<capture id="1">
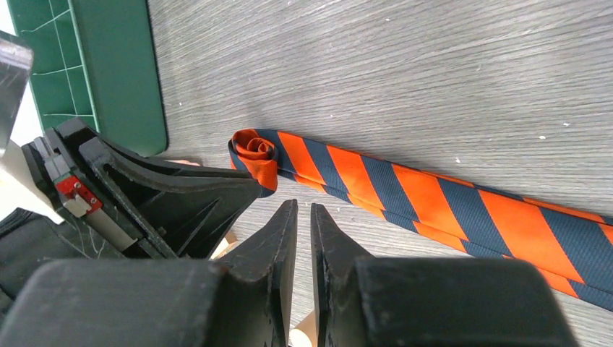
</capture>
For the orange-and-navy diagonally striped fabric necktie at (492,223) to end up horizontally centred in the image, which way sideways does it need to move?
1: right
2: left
2
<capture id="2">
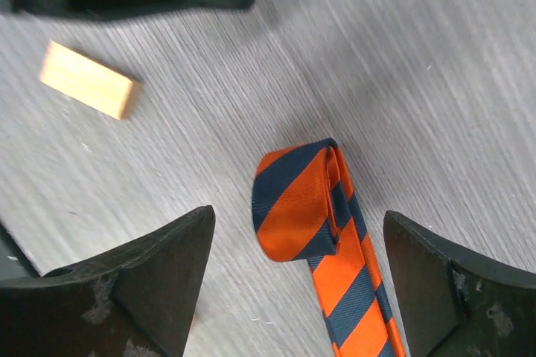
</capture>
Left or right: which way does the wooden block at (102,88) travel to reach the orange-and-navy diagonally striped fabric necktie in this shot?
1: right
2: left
1
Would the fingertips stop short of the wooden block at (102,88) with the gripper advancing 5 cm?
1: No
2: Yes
2
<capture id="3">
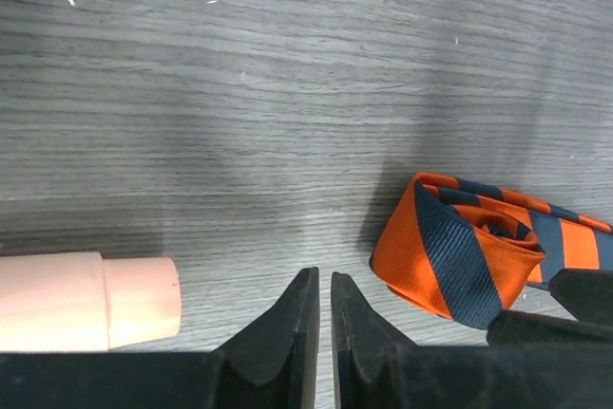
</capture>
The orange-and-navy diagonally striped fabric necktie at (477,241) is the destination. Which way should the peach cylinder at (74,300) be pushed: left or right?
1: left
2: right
2
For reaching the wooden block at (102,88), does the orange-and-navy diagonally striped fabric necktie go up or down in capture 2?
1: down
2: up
2
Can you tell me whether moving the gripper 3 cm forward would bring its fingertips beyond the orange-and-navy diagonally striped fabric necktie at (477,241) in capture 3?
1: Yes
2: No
1
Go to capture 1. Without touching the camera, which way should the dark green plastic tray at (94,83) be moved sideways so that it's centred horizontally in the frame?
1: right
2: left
1
